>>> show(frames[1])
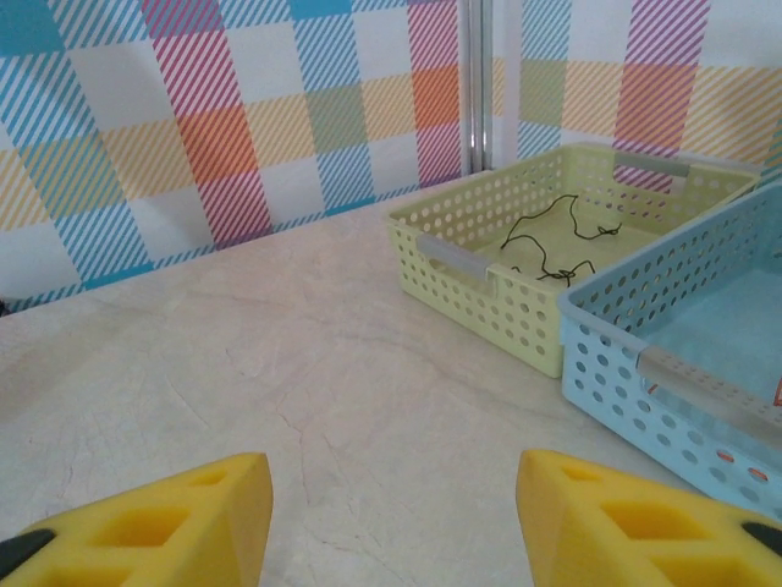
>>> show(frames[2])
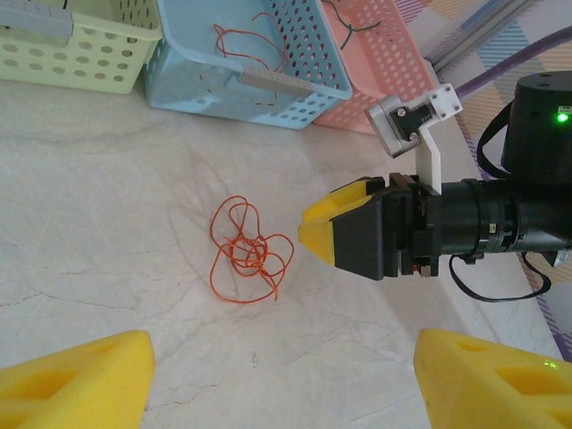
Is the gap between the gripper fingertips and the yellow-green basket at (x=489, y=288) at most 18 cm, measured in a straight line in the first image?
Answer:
no
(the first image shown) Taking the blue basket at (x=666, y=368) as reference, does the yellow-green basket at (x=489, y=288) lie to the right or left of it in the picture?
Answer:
left
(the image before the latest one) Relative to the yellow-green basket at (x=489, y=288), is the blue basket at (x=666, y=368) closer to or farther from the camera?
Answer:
closer
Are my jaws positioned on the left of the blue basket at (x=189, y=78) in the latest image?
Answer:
no
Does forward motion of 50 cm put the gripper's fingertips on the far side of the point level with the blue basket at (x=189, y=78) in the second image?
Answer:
yes
